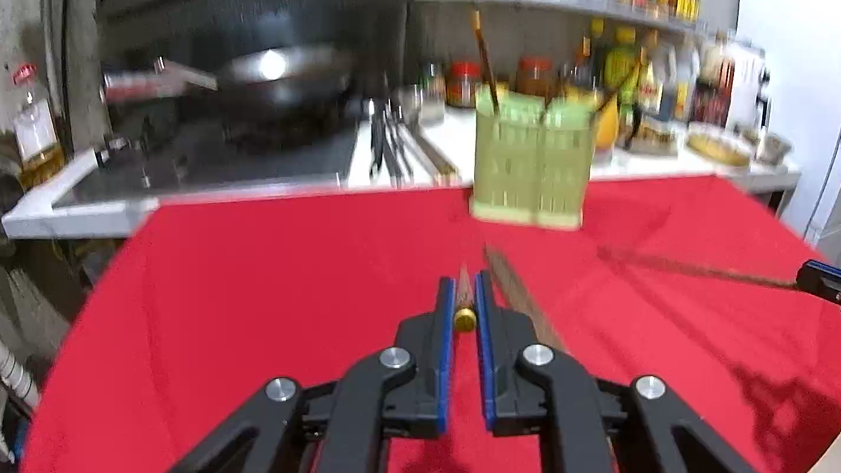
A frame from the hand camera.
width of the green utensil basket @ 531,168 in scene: 13 cm
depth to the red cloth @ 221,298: 28 cm
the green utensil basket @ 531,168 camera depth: 40 cm
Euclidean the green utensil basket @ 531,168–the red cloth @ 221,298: 36 cm
